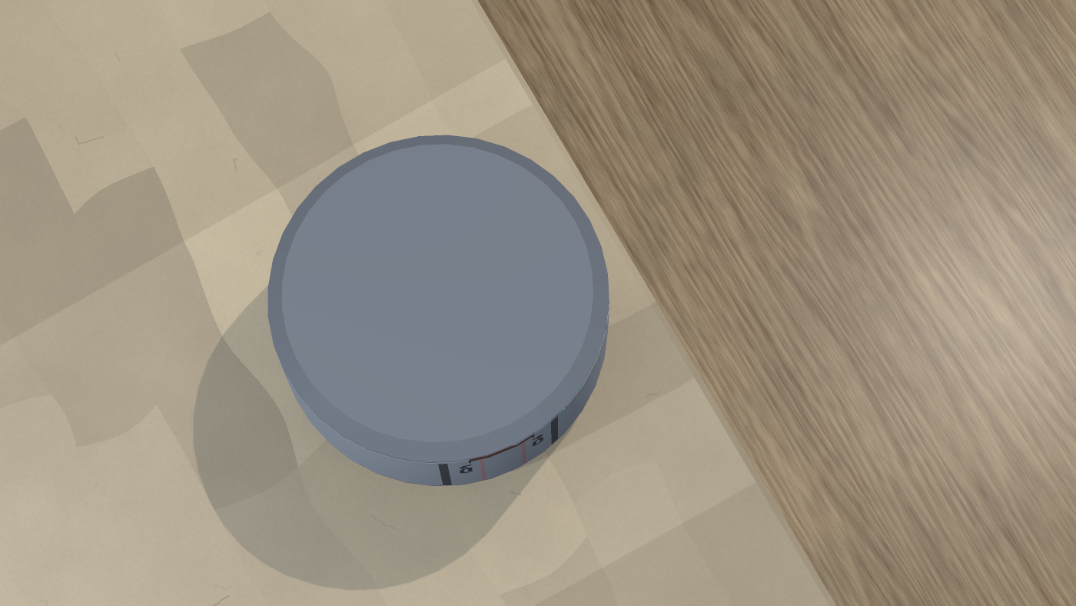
- What's the z-distance of the spot at pixel [329, 294] from the camera?
- 57.8 cm
- How far back from the lens is the can at pixel [440, 309]?
- 57.7 cm
- Estimate the distance between the camera and the spot at pixel [536, 376].
- 57.2 cm
- Work out how far the spot at pixel [329, 294] is from the can at pixel [440, 309].
- 2.8 cm
- Give the depth of the spot at pixel [734, 577] relative to the camera.
- 59.2 cm
- camera to the spot at pixel [559, 183] distance pls
- 59.0 cm
- Please report the distance between the lens and the spot at pixel [398, 169].
- 58.8 cm
